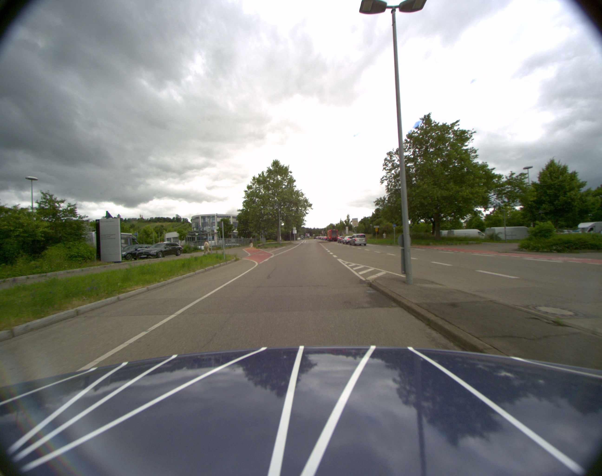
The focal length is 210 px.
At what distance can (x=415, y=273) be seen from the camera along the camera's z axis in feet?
30.1

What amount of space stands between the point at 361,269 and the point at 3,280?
50.0 ft

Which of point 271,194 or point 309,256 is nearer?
point 309,256

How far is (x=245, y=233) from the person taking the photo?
189ft

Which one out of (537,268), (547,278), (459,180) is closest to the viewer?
(547,278)

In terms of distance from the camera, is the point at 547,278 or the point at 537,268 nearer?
the point at 547,278

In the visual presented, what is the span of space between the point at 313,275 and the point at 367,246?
22.9 meters

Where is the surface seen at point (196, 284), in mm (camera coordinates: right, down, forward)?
(-4182, 1734, 8334)

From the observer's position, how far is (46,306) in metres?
4.71

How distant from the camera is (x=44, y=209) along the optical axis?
12555 mm

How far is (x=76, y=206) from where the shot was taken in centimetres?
1305

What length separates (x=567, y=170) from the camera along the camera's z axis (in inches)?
1050

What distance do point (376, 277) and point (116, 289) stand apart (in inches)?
364

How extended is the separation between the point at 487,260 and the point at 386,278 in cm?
808

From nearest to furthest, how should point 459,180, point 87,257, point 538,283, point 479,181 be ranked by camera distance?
point 538,283
point 87,257
point 479,181
point 459,180

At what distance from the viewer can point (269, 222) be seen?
144ft

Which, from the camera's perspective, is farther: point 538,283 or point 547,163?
point 547,163

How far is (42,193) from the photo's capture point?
1247cm

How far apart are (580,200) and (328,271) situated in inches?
1425

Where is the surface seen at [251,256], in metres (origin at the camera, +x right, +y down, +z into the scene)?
(-4.92, 1.58, 20.50)

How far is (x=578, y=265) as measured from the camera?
9677 millimetres

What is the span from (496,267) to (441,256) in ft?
17.2

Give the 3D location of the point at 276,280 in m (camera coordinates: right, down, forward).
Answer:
(-1.04, 1.63, 8.51)
